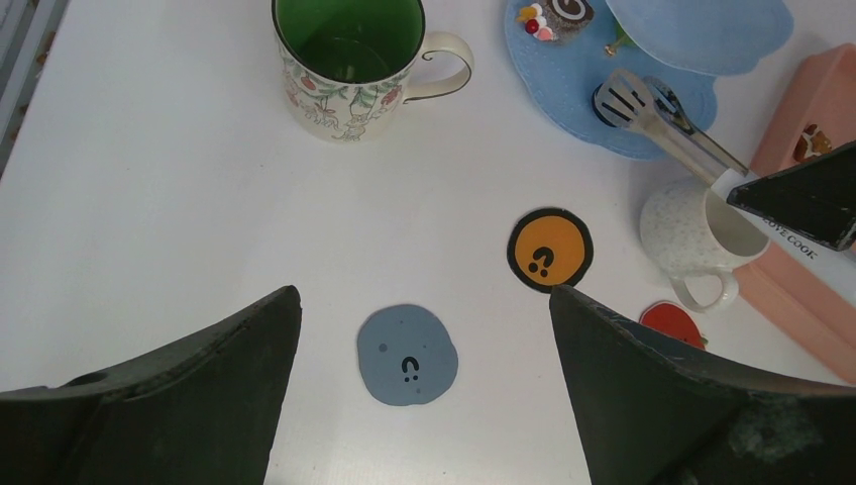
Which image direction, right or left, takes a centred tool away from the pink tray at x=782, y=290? left
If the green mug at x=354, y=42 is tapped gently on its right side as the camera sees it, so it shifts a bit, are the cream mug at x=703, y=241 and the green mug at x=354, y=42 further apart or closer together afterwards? further apart
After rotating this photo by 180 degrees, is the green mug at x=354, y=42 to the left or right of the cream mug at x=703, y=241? right
